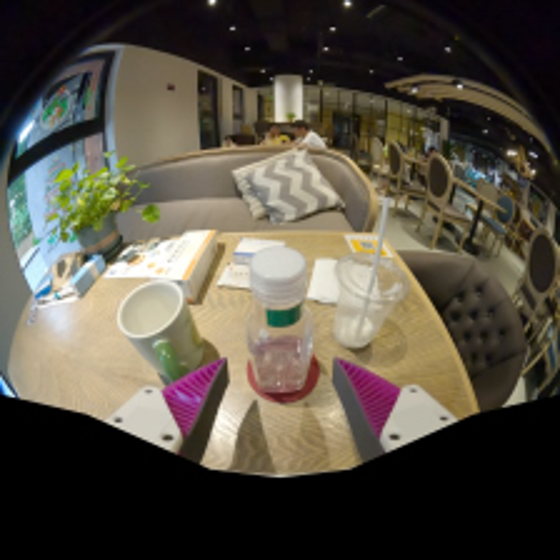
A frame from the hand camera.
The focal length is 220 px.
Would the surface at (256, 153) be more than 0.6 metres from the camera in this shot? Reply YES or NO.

YES

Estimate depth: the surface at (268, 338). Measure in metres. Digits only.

0.17

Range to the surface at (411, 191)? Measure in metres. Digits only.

2.18

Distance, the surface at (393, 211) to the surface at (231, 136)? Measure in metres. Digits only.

2.84

